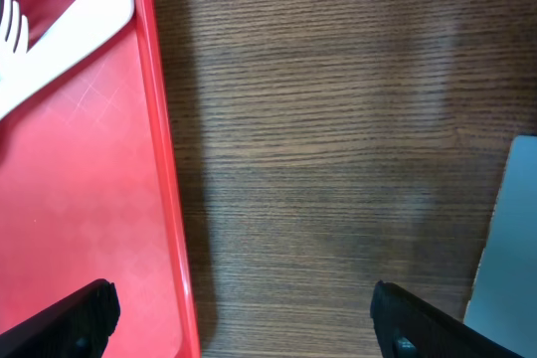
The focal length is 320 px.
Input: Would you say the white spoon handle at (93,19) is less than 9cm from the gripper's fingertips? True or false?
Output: False.
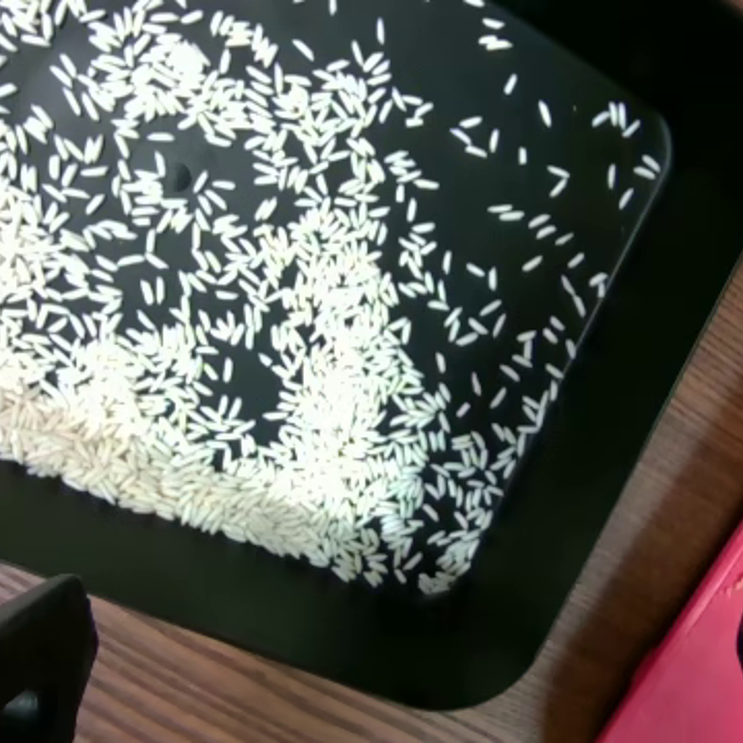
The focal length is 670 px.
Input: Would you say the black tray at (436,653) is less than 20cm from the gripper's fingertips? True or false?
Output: True.
